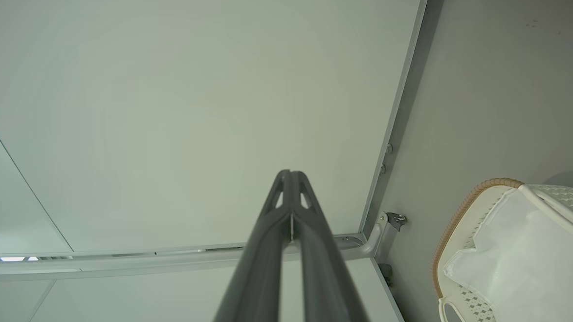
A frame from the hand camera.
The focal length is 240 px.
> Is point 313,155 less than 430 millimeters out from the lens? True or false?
False.
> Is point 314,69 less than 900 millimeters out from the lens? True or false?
True.
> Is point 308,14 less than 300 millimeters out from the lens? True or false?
False.
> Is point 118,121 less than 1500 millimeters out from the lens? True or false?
True.
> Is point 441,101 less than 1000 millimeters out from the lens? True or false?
True.
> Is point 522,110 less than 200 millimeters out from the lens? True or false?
False.
